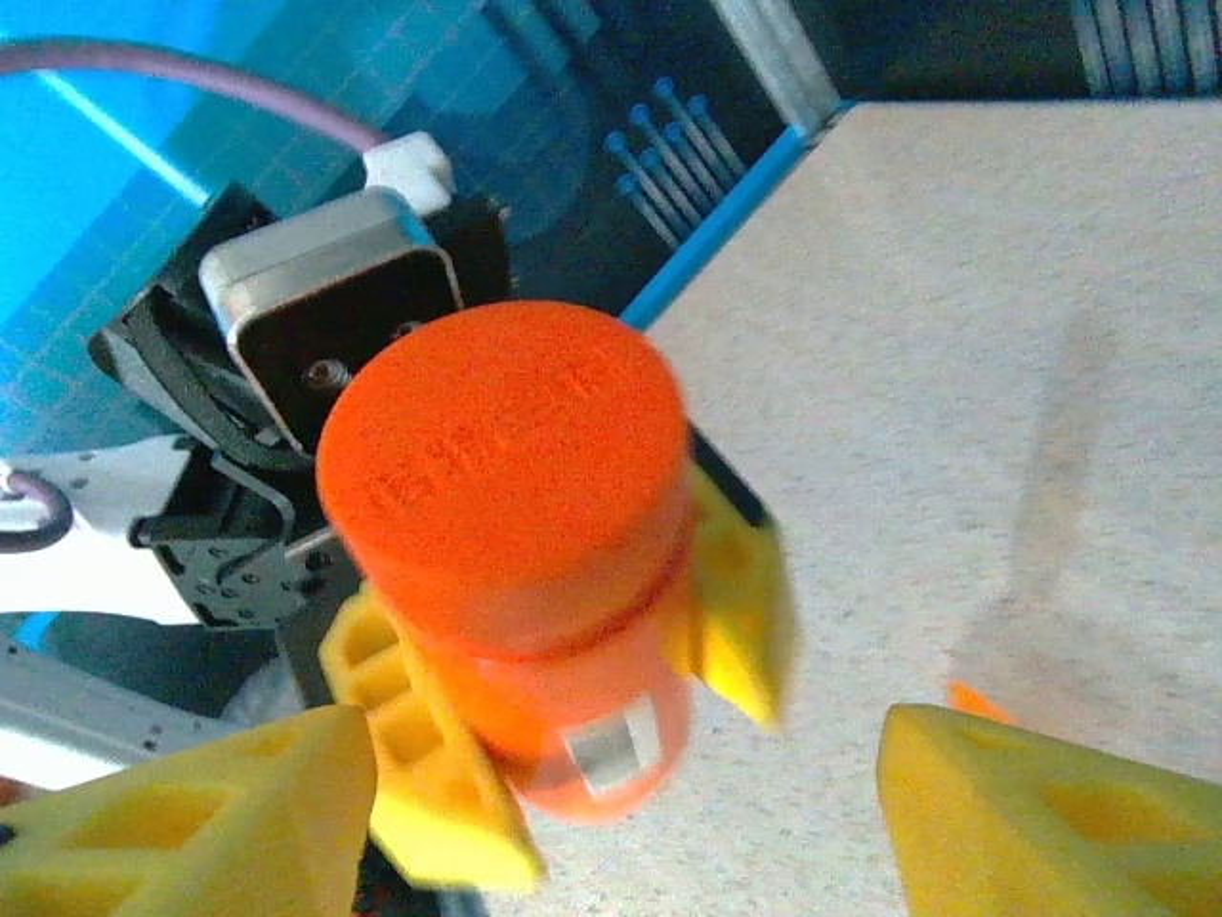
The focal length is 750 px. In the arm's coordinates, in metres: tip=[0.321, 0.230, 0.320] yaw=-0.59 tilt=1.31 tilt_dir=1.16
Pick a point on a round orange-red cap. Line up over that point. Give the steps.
Round orange-red cap: at (503, 457)
Going straight down, the gripper lands: below the image
Gap right in the image ≈ 0.002 m
Gap up in the image ≈ 0.026 m
Image right, in the arm's axes = (cos(yaw), sin(yaw)) = (cos(-0.59), sin(-0.59)) = (0.831, -0.556)
Image up, in the arm's axes = (-sin(yaw), cos(yaw)) = (0.556, 0.831)
Move = gap right * image right + gap up * image up = 0.002 * (0.831, -0.556) + 0.026 * (0.556, 0.831) = (0.016, 0.020) m
Goal = tip + move = (0.321, 0.230) + (0.016, 0.020) = (0.337, 0.250) m
Distance to move = sqrt(0.016^2 + 0.020^2) = 0.026 m
Lined up before moving (within 0.02 m)? 0.026 >= 0.02, so no
